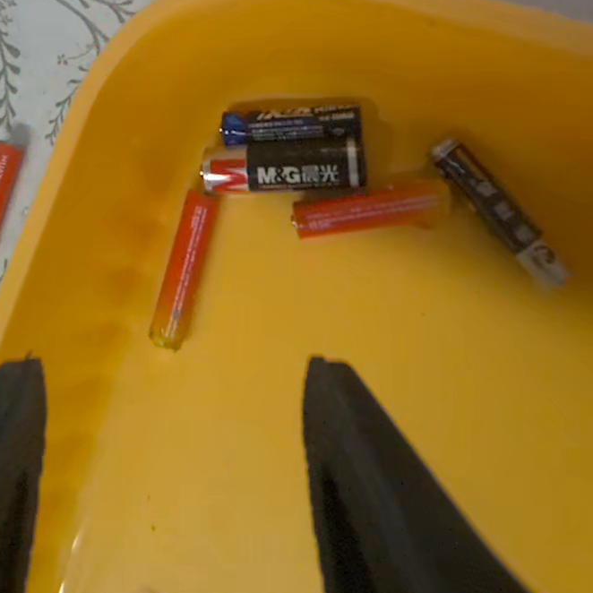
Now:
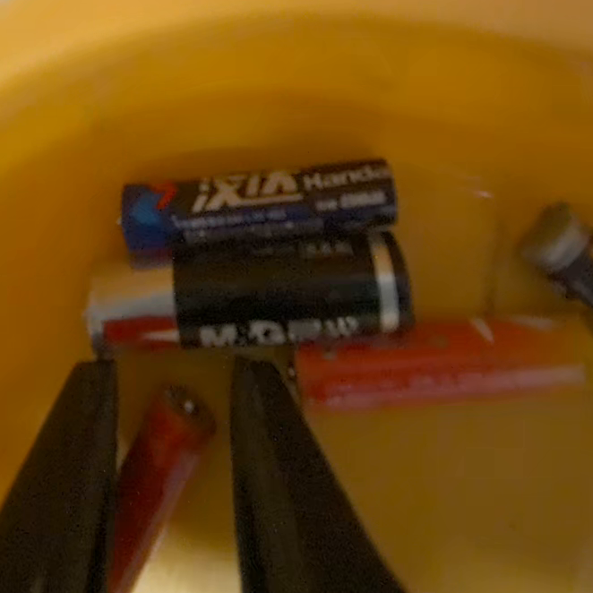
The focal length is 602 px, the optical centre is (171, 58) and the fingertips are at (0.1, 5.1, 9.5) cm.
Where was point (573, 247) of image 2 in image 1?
[447, 147]
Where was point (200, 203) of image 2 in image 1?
[260, 116]
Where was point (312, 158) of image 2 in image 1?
[321, 102]
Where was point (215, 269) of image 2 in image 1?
[267, 145]
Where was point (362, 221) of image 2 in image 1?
[343, 128]
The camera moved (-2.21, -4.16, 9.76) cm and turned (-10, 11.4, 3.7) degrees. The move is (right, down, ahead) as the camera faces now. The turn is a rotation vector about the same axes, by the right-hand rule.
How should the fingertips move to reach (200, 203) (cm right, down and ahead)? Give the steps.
Same point in image 1: (260, 116)
Lens distortion: small
Corrected for the turn = (260, 116) rotated by (10, -11.4, -3.7) degrees = (139, 8)
Parallax in y = 8 - 203 = -195 px
Pixels from centre = 8 - 58 = -50 px
Depth = (focal length * move down - pixels from centre * move ahead) / parallax = (602 * (-4.16) - (-50) * 9.76) / (-195) = (-2504.32 - (-488)) / (-195) = -2016.32 / (-195) = 10.3 cm
Right of the camera: about 0.5 cm
Down from the camera: about 2.3 cm
From the fingertips = (right, down, depth) - fingertips = (0.5, 2.3, 10.3) - (0.1, 5.1, 9.5) = (0.4, -2.8, 0.8) cm
Would the fingertips close on that exact spot? no
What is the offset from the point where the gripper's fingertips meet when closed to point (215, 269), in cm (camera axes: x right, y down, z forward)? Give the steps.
Same point in image 1: (267, 145)
Lens distortion: small
Corrected for the turn = (267, 145) rotated by (10, -11.4, -3.7) degrees = (148, 36)
Parallax in y = 36 - 269 = -233 px
Pixels from centre = 36 - 58 = -22 px
Depth = (focal length * move down - pixels from centre * move ahead) / parallax = (602 * (-4.16) - (-22) * 9.76) / (-233) = (-2504.32 - (-214.72)) / (-233) = -2289.6 / (-233) = 9.8 cm
Right of the camera: about 0.7 cm
Down from the camera: about 3.2 cm
From the fingertips = (right, down, depth) - fingertips = (0.7, 3.2, 9.8) - (0.1, 5.1, 9.5) = (0.6, -1.9, 0.3) cm
Would the fingertips close on that exact spot? maybe
